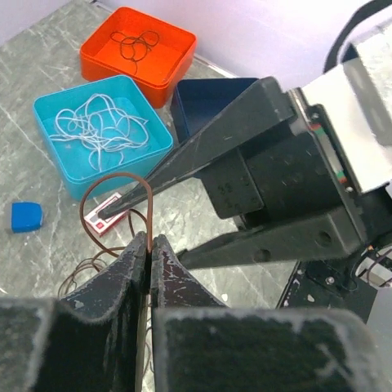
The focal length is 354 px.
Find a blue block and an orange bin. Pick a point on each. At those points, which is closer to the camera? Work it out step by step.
Blue block: at (27, 216), depth ~ 52.0 cm
Orange bin: at (95, 61), depth ~ 65.4 cm
Compare the depths: 52.0 < 65.4
Answer: blue block
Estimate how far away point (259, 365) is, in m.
0.03
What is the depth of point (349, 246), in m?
0.16
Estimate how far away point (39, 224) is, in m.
0.52
